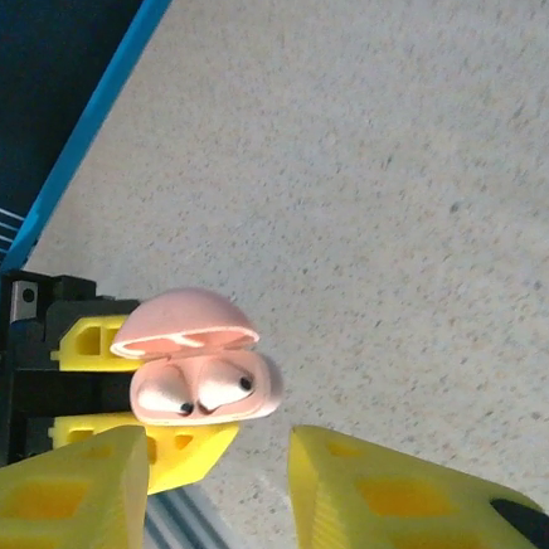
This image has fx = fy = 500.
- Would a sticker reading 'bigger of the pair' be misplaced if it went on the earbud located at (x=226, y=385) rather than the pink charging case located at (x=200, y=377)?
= yes
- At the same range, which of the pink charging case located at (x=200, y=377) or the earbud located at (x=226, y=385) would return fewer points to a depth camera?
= the earbud
